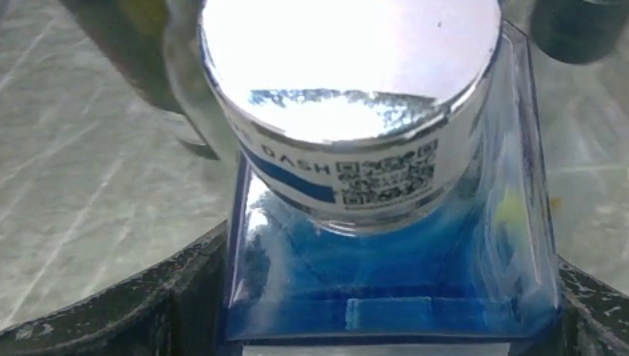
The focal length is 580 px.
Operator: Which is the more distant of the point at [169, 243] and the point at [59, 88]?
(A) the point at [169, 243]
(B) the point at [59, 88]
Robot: B
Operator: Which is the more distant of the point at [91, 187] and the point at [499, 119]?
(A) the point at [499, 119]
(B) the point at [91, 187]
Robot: B
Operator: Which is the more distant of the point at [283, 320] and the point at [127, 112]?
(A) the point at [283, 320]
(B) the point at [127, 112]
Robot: B
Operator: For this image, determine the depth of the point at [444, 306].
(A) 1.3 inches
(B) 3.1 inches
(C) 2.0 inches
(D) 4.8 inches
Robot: B
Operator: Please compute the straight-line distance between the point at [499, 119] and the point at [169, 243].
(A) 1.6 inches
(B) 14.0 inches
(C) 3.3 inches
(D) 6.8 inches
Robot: B
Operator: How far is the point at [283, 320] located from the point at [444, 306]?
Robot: 0.9 inches
